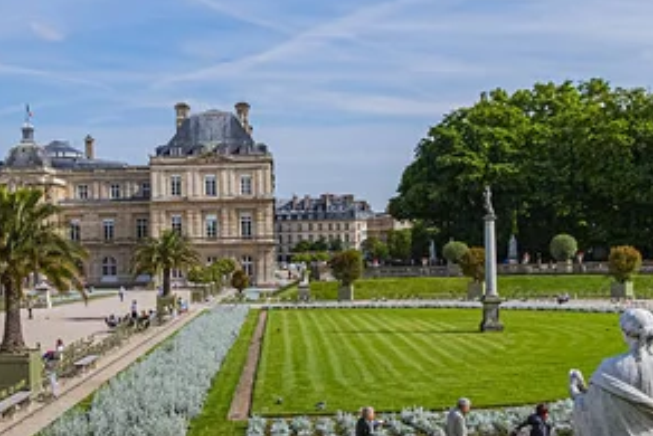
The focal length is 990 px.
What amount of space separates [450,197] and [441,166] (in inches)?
92.7

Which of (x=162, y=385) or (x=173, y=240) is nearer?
(x=162, y=385)

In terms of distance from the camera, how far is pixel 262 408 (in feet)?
67.6

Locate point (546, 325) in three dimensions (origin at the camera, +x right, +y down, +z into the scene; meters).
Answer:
(8.48, 4.20, 39.59)

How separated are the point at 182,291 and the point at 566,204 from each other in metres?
28.7

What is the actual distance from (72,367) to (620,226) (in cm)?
4979

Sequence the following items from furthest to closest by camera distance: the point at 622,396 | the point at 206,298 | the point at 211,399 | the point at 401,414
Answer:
1. the point at 206,298
2. the point at 211,399
3. the point at 401,414
4. the point at 622,396

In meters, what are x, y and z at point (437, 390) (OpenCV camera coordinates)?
(2.47, 3.89, 22.65)

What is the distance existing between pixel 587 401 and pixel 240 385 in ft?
61.9

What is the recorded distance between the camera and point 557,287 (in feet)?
202

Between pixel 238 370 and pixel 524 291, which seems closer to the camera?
pixel 238 370

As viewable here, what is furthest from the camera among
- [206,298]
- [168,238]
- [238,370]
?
[206,298]

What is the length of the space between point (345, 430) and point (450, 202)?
5659 cm

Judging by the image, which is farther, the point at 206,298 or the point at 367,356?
the point at 206,298

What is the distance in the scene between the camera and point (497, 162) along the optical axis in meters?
72.4

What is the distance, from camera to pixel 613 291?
2188 inches

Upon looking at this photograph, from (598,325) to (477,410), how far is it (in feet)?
69.3

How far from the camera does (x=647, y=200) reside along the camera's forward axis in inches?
2596

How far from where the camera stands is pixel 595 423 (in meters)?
5.85

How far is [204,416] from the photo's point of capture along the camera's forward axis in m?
19.9

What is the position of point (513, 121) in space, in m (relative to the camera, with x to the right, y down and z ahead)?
(13.39, -6.91, 74.46)

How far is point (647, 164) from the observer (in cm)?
6615

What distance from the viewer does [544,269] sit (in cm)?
6630
